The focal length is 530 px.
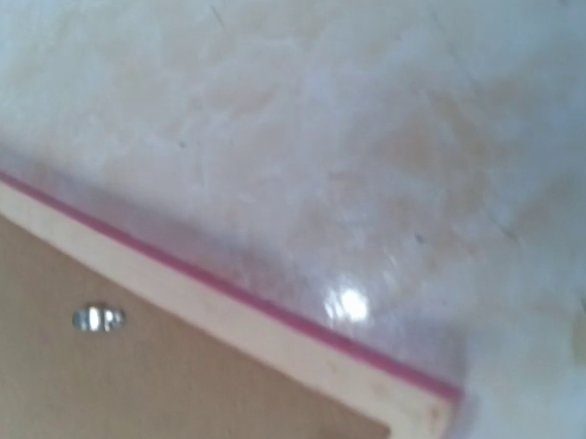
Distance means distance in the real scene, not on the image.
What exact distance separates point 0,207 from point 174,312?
115mm

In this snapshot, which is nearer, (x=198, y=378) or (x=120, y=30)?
(x=198, y=378)

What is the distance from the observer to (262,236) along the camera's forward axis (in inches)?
7.52

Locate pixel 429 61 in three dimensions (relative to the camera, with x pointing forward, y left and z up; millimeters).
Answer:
(178, -48, 56)

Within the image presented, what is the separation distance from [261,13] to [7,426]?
215mm

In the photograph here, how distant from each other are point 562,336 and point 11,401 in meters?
0.224

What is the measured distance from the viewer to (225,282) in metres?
0.192

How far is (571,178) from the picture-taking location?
0.502ft

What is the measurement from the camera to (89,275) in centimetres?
20.8

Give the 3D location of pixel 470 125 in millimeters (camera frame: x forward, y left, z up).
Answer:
(168, -59, 31)

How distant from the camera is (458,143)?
0.169m

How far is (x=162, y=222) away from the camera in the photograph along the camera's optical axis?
0.687ft

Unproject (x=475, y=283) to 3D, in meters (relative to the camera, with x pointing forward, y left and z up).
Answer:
(0.159, -0.057, -0.020)

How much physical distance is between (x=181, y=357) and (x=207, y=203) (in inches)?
2.34

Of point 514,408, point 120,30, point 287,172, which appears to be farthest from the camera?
point 120,30

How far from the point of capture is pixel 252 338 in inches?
6.65

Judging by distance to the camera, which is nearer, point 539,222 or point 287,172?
point 539,222

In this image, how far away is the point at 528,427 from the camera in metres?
0.144

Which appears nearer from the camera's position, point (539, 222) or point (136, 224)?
point (539, 222)

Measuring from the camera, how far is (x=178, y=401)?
181mm

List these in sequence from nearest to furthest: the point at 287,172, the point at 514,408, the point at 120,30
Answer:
1. the point at 514,408
2. the point at 287,172
3. the point at 120,30
